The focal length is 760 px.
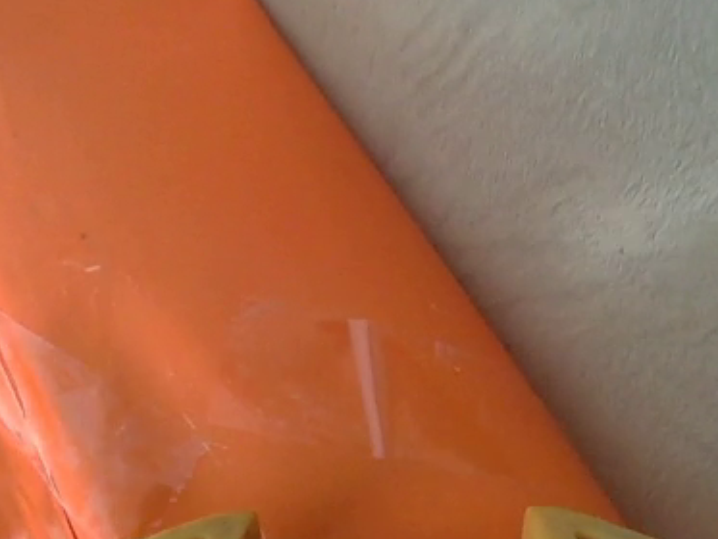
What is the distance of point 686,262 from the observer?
0.321ft

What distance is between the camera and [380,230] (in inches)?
4.77

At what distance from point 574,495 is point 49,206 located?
0.299 ft

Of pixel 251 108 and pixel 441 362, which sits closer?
pixel 441 362

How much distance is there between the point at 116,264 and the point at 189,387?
0.077 feet

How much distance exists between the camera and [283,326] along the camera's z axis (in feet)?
0.365

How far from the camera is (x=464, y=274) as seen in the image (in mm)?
134

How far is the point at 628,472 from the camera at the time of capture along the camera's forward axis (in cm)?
11.6

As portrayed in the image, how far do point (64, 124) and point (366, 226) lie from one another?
0.053 m

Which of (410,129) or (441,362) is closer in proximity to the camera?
(441,362)

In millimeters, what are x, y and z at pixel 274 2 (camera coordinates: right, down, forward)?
(-17, -55, 157)

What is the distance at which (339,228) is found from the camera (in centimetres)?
11.9

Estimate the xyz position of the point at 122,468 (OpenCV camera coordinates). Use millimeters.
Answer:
(-34, 28, 109)

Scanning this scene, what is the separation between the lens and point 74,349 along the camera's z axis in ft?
0.381

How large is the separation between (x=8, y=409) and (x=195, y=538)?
5.9 cm

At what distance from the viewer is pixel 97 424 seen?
11.2 centimetres

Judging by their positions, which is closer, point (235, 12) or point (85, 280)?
point (85, 280)

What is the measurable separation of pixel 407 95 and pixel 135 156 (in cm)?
4.7

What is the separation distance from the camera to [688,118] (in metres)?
0.092

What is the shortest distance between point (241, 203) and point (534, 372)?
5.6 centimetres

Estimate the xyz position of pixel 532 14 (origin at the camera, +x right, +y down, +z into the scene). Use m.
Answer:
(0.025, -0.036, 0.106)
